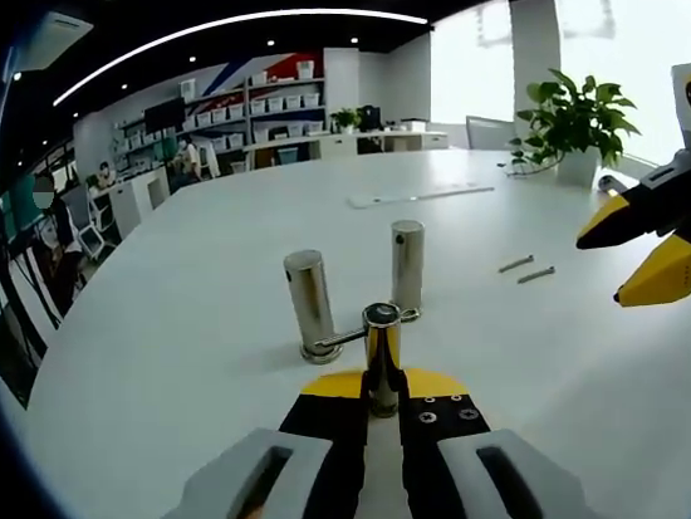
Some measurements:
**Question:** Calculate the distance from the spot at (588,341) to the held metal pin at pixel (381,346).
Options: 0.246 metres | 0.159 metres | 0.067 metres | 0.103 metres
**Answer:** 0.159 metres

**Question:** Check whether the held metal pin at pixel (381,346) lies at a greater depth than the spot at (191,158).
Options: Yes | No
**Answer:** No

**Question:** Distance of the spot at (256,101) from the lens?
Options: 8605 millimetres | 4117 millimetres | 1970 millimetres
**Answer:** 4117 millimetres

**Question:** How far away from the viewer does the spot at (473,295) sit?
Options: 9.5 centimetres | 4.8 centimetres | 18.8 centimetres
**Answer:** 18.8 centimetres

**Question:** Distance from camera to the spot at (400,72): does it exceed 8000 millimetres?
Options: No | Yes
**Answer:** No

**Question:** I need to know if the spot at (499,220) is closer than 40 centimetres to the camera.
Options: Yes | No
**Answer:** Yes

